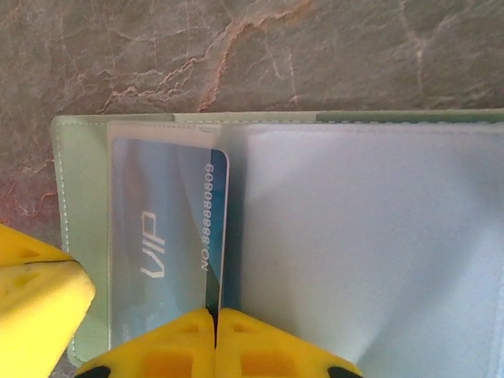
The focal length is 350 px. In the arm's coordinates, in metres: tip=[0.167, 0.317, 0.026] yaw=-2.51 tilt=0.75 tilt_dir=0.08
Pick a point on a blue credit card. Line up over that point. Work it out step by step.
Blue credit card: at (169, 186)
Spot straight below the gripper: (239, 316)
Gap right in the picture ≈ -0.022 m
Gap up in the picture ≈ 0.036 m
Picture right, in the arm's axes = (cos(yaw), sin(yaw)) = (cos(-2.51), sin(-2.51)) = (-0.807, -0.590)
Picture up, in the arm's axes = (-sin(yaw), cos(yaw)) = (0.590, -0.807)
Move = gap right × picture right + gap up × picture up = -0.022 × (-0.807, -0.590) + 0.036 × (0.590, -0.807) = (0.039, -0.016) m
Goal = tip + move = (0.167, 0.317) + (0.039, -0.016) = (0.206, 0.301) m
Length of the move = √(0.039² + (-0.016)²) = 0.042 m
Already lined up (within 0.02 m)? 0.042 ≥ 0.02, so no
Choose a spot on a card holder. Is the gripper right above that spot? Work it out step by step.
Card holder: at (366, 220)
Spot straight below the gripper: (239, 316)
Gap right in the picture ≈ 0.033 m
Gap up in the picture ≈ 0.030 m
Picture right, in the arm's axes = (cos(yaw), sin(yaw)) = (cos(-2.51), sin(-2.51)) = (-0.807, -0.590)
Picture up, in the arm's axes = (-sin(yaw), cos(yaw)) = (0.590, -0.807)
Move = gap right × picture right + gap up × picture up = 0.033 × (-0.807, -0.590) + 0.030 × (0.590, -0.807) = (-0.009, -0.044) m
Goal = tip + move = (0.167, 0.317) + (-0.009, -0.044) = (0.158, 0.273) m
Length of the move = √((-0.009)² + (-0.044)²) = 0.045 m
Lined up (within 0.02 m)? 0.045 ≥ 0.02, so no
